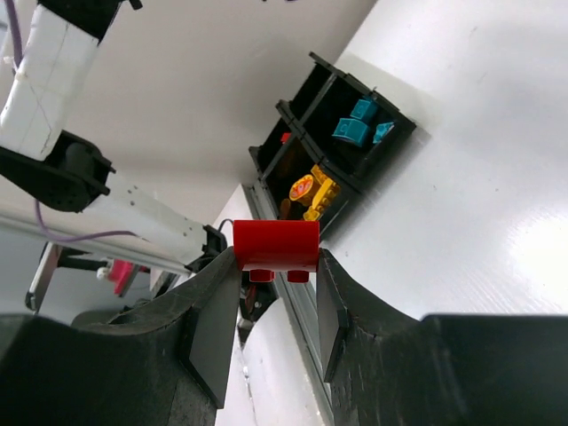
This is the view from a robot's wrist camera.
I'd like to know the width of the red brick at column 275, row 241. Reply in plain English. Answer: The true width of the red brick at column 275, row 241 is 0.020 m.
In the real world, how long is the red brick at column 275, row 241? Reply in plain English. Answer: The real-world length of the red brick at column 275, row 241 comes to approximately 0.031 m.
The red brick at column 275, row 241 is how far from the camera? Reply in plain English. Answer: The camera is separated from the red brick at column 275, row 241 by 0.128 m.
